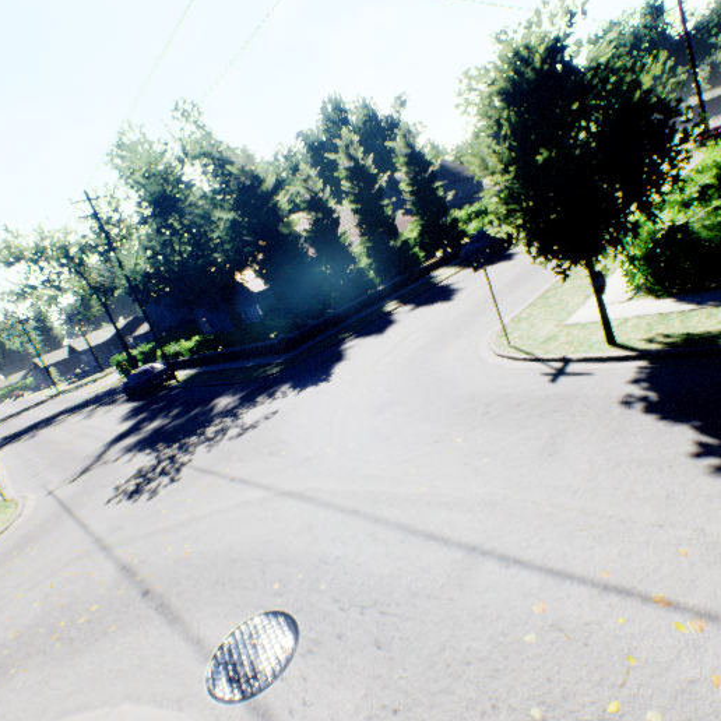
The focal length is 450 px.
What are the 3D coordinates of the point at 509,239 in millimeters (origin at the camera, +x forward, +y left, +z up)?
(30247, -9924, 8208)

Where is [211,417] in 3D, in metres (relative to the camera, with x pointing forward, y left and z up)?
(16.40, 5.54, -2.05)

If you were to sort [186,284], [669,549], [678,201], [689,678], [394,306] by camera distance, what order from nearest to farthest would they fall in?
1. [689,678]
2. [669,549]
3. [678,201]
4. [394,306]
5. [186,284]

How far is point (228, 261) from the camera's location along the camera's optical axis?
27171mm

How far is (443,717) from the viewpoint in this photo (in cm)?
392

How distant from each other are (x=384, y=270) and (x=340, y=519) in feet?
81.1

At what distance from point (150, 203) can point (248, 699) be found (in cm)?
2299

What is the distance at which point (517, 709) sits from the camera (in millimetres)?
3777

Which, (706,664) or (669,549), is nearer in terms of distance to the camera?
(706,664)

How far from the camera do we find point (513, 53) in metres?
8.12

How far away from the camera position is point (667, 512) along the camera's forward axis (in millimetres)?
5081

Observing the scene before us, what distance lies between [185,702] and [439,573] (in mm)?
3131

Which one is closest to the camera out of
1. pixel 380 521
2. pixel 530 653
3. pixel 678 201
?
pixel 530 653

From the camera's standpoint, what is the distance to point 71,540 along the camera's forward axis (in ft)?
34.0

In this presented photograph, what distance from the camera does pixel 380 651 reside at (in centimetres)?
474

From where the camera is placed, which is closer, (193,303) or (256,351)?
(256,351)

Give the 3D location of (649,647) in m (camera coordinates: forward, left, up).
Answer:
(3.87, -2.34, -2.33)

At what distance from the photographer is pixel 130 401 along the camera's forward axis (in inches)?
1104

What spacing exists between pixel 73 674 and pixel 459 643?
17.3 ft

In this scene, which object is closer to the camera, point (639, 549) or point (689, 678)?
point (689, 678)

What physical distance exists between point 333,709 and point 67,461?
18460 mm

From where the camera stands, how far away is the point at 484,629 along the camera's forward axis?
4544mm

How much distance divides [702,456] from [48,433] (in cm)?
3343
